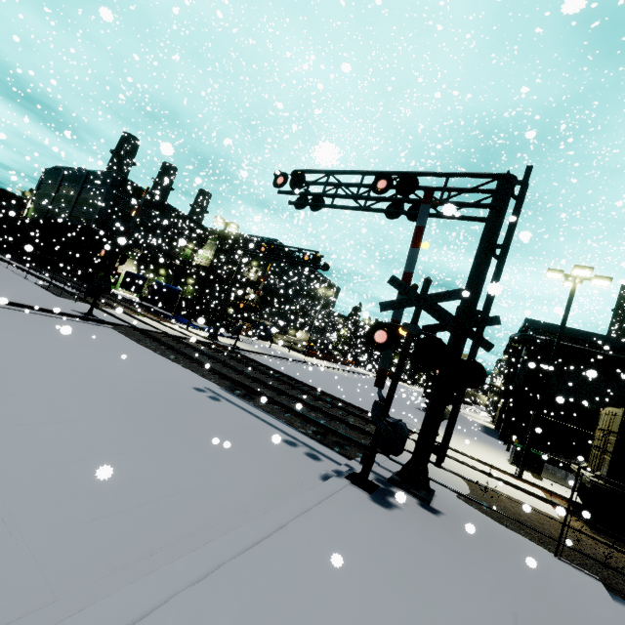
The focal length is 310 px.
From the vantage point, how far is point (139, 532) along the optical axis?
13.1ft

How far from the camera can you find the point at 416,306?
7531 millimetres

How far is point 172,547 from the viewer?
3855 millimetres

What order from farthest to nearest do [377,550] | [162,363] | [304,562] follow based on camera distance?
[162,363]
[377,550]
[304,562]

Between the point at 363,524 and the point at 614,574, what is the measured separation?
21.0 feet

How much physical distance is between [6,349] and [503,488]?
53.9 ft

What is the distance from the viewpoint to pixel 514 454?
16641 millimetres

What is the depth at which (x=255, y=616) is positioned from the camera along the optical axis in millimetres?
3117

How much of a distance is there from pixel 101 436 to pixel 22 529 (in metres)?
2.58

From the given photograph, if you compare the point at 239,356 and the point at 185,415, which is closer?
the point at 185,415

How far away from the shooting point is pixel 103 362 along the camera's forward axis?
10406 mm

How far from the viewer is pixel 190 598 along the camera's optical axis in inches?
121

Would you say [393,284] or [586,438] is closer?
[393,284]

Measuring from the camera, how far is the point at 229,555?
374 centimetres

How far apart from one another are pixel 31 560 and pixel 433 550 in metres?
5.76

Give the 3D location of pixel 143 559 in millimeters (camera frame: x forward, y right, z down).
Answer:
(3588, -1945, 2831)

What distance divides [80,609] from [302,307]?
54.8 metres

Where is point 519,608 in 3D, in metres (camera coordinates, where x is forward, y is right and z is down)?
(4.73, 3.12, 4.48)

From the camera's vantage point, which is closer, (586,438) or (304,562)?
(304,562)

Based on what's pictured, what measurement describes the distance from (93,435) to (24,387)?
243 cm

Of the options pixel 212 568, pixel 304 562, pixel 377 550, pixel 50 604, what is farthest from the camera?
pixel 377 550

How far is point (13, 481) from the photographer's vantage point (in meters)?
4.10

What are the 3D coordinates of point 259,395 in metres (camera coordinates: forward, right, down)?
(12.62, -2.15, 3.37)
